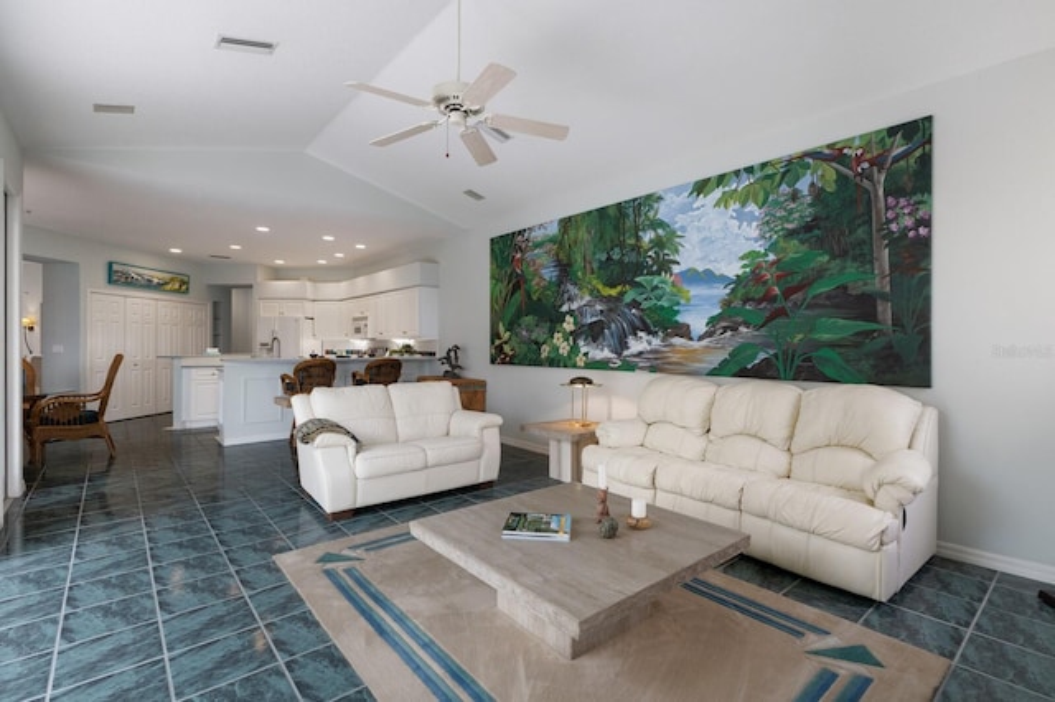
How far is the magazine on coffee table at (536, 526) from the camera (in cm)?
245.9
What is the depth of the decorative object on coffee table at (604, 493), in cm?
257.3
